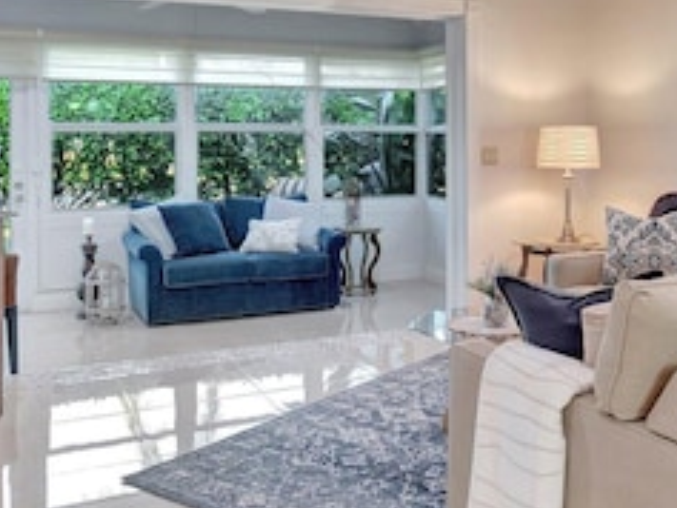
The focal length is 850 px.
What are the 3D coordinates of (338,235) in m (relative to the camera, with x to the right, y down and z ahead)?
(0.03, -0.17, 6.69)

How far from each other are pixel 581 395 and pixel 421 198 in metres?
5.96

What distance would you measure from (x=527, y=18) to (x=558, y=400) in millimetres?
4007

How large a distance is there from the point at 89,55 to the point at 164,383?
10.7 ft

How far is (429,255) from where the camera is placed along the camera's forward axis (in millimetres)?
7889

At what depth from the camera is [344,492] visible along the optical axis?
3.19 metres

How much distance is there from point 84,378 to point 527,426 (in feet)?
11.1

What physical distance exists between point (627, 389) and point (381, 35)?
20.5ft

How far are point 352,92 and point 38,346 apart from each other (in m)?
3.43

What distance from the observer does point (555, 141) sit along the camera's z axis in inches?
206

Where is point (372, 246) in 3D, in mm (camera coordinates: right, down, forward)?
(332, -89, 7470)

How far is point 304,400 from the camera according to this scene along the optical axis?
4296 mm

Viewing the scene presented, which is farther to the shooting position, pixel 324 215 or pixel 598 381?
pixel 324 215

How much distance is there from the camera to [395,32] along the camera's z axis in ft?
25.0

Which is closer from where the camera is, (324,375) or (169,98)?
(324,375)

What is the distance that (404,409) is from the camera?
405 centimetres

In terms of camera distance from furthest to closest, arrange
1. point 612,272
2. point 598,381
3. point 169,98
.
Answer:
1. point 169,98
2. point 612,272
3. point 598,381

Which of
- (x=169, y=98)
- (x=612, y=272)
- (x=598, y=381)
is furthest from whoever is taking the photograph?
(x=169, y=98)

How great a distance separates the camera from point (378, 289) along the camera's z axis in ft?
24.7

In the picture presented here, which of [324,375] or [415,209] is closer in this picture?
[324,375]

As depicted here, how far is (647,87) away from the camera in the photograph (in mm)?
5097

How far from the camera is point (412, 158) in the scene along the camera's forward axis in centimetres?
793

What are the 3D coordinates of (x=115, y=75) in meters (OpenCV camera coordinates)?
(-1.75, -1.46, 6.95)
